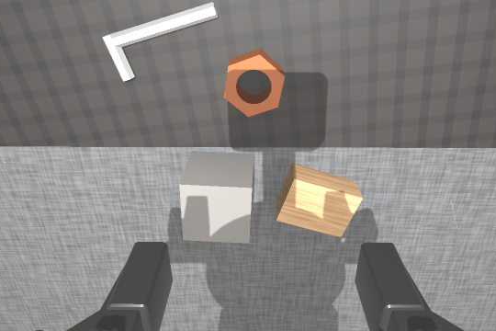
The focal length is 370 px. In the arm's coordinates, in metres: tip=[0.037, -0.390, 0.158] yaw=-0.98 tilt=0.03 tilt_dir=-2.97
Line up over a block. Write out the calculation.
Block: at (217, 197)
Spot straight below the gripper: (263, 111)
Gap right in the image ≈ -0.027 m
Gap up in the image ≈ -0.037 m
Image right, in the arm's axes = (cos(yaw), sin(yaw)) = (cos(-0.98), sin(-0.98)) = (0.557, -0.830)
Image up, in the arm's axes = (-sin(yaw), cos(yaw)) = (0.830, 0.557)
Move = gap right * image right + gap up * image up = -0.027 * (0.557, -0.830) + (-0.037) * (0.830, 0.557) = (-0.046, 0.002) m
New position = tip + move = (0.037, -0.390) + (-0.046, 0.002) = (-0.009, -0.388) m
Distance to move = sqrt((-0.046)^2 + 0.002^2) = 0.046 m
Lined up already (within 0.02 m)? 0.046 >= 0.02, so no
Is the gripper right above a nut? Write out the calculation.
Nut: at (246, 98)
Spot straight below the gripper: (263, 111)
Gap right in the image ≈ -0.010 m
Gap up in the image ≈ 0.012 m
Image right, in the arm's axes = (cos(yaw), sin(yaw)) = (cos(-0.98), sin(-0.98)) = (0.557, -0.830)
Image up, in the arm's axes = (-sin(yaw), cos(yaw)) = (0.830, 0.557)
Move = gap right * image right + gap up * image up = -0.010 * (0.557, -0.830) + 0.012 * (0.830, 0.557) = (0.004, 0.015) m
New position = tip + move = (0.037, -0.390) + (0.004, 0.015) = (0.041, -0.375) m
Distance to move = sqrt(0.004^2 + 0.015^2) = 0.016 m
Lined up (within 0.02 m)? 0.016 < 0.02, so yes
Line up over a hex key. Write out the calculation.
Hex key: at (152, 31)
Spot straight below the gripper: (263, 111)
Gap right in the image ≈ -0.062 m
Gap up in the image ≈ 0.049 m
Image right, in the arm's axes = (cos(yaw), sin(yaw)) = (cos(-0.98), sin(-0.98)) = (0.557, -0.830)
Image up, in the arm's axes = (-sin(yaw), cos(yaw)) = (0.830, 0.557)
Move = gap right * image right + gap up * image up = -0.062 * (0.557, -0.830) + 0.049 * (0.830, 0.557) = (0.006, 0.079) m
New position = tip + move = (0.037, -0.390) + (0.006, 0.079) = (0.043, -0.311) m
Distance to move = sqrt(0.006^2 + 0.079^2) = 0.079 m
Lined up already (within 0.02 m)? 0.079 >= 0.02, so no
